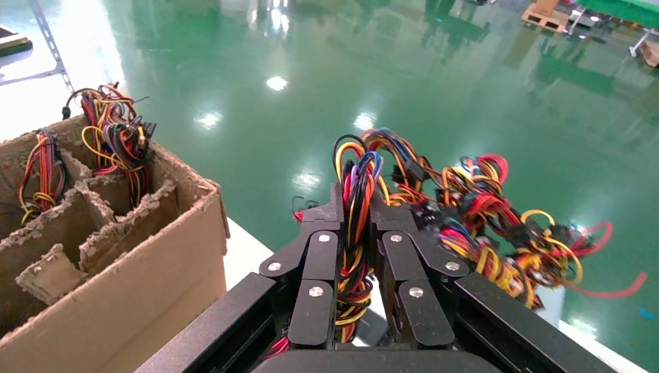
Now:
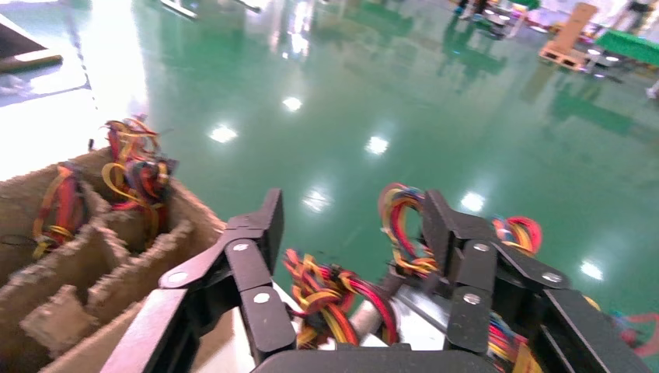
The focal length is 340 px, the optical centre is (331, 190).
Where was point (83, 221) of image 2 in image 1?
[66, 186]
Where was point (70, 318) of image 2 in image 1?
[62, 274]
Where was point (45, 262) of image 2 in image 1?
[31, 224]
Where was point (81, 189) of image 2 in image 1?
[61, 157]
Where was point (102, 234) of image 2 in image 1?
[86, 196]
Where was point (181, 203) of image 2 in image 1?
[163, 164]
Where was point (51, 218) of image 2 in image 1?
[32, 186]
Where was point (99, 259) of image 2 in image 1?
[85, 223]
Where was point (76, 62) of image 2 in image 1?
[46, 46]
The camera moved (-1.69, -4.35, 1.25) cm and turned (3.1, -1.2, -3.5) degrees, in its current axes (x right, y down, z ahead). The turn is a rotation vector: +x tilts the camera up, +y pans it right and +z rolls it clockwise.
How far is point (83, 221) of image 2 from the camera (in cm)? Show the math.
Match in image 1: (66, 186)
Lens distortion: small
Corrected for the turn = (66, 186) rotated by (-3.1, 1.2, 3.5) degrees = (78, 189)
Disparity in y = 189 - 221 = -32 px
Pixels from centre = 189 - 190 = -1 px
Depth = (focal length * move down - pixels from centre * move ahead) / disparity = (340 * (-4.35) - (-1) * 1.25) / (-32) = (-1479 - (-1.25)) / (-32) = -1477.75 / (-32) = 46.2 cm
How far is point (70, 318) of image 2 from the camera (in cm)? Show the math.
Match in image 1: (62, 274)
Lens distortion: small
Corrected for the turn = (62, 274) rotated by (-3.1, 1.2, 3.5) degrees = (65, 276)
Disparity in y = 276 - 318 = -42 px
Pixels from centre = 276 - 190 = 86 px
Depth = (focal length * move down - pixels from centre * move ahead) / disparity = (340 * (-4.35) - 86 * 1.25) / (-42) = (-1479 - 107.5) / (-42) = -1586.5 / (-42) = 37.8 cm
